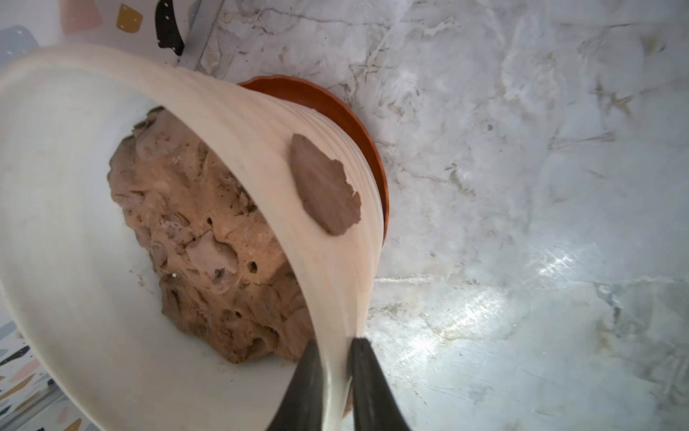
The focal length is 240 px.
Input: what's the real distance the surface at (556, 281) to the surface at (498, 102)
Reply in plain English.
Output: The Euclidean distance from the surface at (556, 281) to the surface at (498, 102) measures 152 mm.
Input: How far away does the surface at (556, 281) sit from the point where this was shot? Reply in plain English.
Output: The surface at (556, 281) lies at roughly 209 mm from the camera.
Input: Along the viewing direction, how far away is the surface at (608, 266)? Reply in plain English.
Output: Along the camera's viewing axis, the surface at (608, 266) is 194 mm out.
Input: How far from the camera would you say the surface at (498, 102) is? Reply in plain English.
Output: Along the camera's viewing axis, the surface at (498, 102) is 186 mm out.
Input: Depth estimate for the surface at (598, 35), please. Reply in plain English.
Output: The estimated depth of the surface at (598, 35) from the camera is 160 mm.
Input: Report the depth value at the surface at (377, 339). Reply in plain English.
Output: From the lens, the surface at (377, 339) is about 280 mm away.
Input: The surface at (167, 30): more than 600 mm from the lens or not?
Output: no
